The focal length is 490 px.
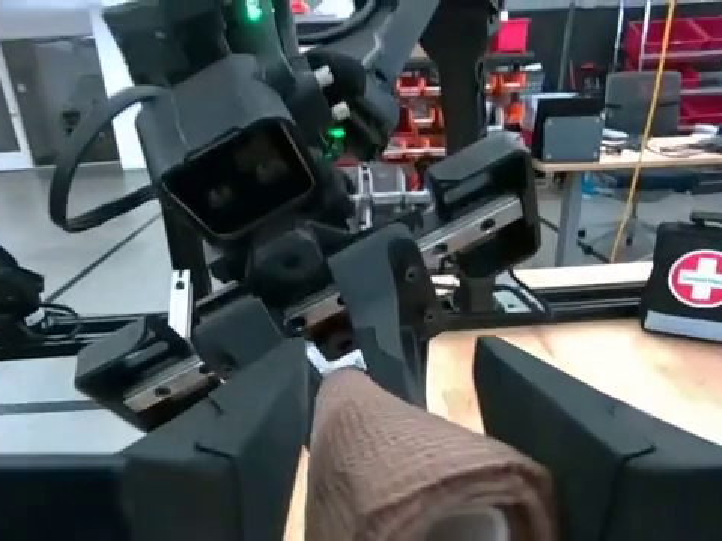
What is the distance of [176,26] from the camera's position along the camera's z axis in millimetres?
178

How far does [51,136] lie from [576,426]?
6.097m

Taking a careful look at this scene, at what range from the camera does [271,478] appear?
0.245ft

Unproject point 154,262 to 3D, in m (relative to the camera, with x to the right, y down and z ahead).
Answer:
(-1.426, -0.057, 3.290)

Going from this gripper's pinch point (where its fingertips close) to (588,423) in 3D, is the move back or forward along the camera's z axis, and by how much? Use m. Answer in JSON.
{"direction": "back", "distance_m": 0.043}

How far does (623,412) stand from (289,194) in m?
0.129

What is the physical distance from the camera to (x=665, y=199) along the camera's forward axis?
3.573 metres

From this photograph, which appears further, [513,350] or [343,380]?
[343,380]

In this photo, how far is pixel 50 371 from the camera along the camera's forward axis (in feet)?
7.104

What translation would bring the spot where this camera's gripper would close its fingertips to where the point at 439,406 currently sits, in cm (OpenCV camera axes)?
(7.3, 11.8, 38.2)

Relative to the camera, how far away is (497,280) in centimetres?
68.1

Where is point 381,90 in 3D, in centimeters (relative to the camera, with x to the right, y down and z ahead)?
(1.1, -10.1, 27.4)

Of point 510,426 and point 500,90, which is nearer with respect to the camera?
point 510,426

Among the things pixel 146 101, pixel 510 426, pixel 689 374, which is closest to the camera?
pixel 510 426

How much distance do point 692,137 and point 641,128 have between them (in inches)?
15.07

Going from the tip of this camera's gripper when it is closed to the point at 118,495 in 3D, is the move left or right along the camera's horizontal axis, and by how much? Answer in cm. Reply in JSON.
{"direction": "left", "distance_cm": 2.4}

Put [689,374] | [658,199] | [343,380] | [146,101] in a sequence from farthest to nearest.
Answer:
[658,199] > [689,374] > [146,101] > [343,380]

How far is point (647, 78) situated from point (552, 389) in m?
3.421

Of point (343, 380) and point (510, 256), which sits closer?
point (343, 380)

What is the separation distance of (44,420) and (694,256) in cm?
215.7

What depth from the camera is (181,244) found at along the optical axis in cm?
56.7

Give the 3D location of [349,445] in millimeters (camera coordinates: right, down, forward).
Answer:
(-2, 31, 86)

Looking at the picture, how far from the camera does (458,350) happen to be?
0.591 metres

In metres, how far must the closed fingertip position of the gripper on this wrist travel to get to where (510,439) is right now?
0.032

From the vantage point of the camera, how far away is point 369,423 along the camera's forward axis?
91 millimetres

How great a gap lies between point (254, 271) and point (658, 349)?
559 mm

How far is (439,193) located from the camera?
182 mm
